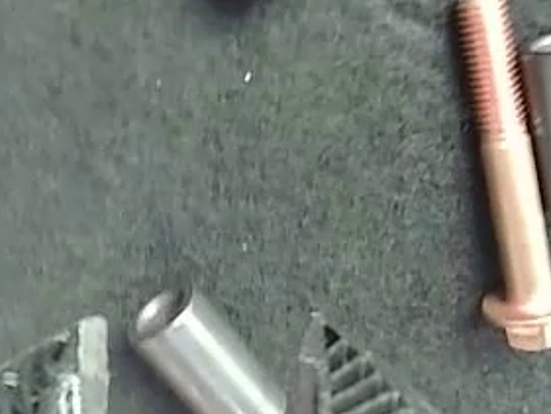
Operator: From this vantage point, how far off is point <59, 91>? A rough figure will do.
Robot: Roughly 16 cm.
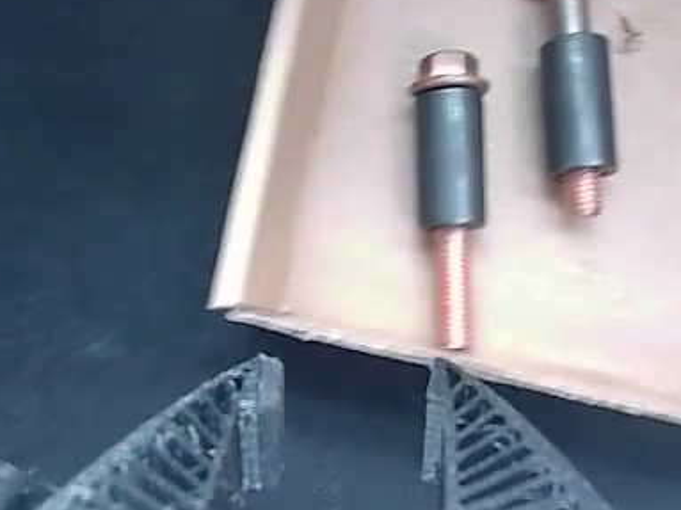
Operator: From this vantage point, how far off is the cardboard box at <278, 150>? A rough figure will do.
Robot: Roughly 19 cm.
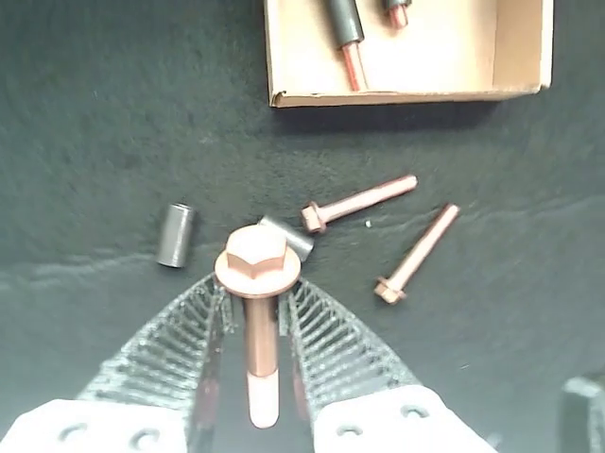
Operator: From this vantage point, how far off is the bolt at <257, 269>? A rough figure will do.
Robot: Roughly 11 cm.
